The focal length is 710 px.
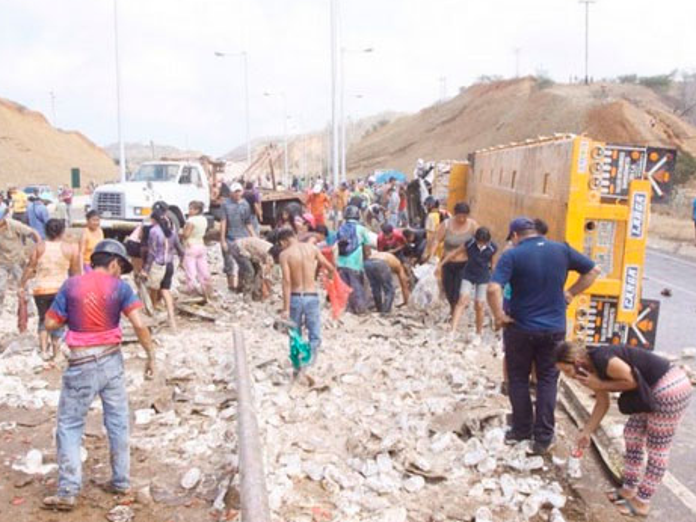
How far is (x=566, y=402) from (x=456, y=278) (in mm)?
2871

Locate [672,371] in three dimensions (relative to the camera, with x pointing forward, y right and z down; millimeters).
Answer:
(4301, 1988, 680)

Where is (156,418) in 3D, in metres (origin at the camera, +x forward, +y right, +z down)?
(6.03, -1.61, 1.33)

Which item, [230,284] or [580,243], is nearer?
[580,243]

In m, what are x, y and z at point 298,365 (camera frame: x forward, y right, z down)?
(6.76, -0.47, 1.00)

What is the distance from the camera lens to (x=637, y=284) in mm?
6982

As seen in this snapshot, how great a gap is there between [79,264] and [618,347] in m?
5.45

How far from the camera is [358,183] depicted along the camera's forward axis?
98.8 feet

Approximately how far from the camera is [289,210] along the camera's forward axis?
902 centimetres

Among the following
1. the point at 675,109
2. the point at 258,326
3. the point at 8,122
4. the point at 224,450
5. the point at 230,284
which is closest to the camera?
the point at 224,450

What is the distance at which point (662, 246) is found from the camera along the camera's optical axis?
21096mm

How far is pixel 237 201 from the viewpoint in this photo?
1127cm

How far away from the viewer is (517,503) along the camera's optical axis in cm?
449

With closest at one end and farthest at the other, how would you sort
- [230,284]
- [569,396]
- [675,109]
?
[569,396]
[230,284]
[675,109]

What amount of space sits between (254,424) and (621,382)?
2.33 m

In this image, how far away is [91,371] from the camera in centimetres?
446

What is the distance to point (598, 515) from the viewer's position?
442 centimetres

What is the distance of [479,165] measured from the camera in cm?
1304

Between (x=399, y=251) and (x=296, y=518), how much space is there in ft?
24.7

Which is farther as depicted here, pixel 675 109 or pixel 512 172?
pixel 675 109

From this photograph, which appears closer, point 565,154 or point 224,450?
point 224,450

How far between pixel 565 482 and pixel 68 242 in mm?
5466

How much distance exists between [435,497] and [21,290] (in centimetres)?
573
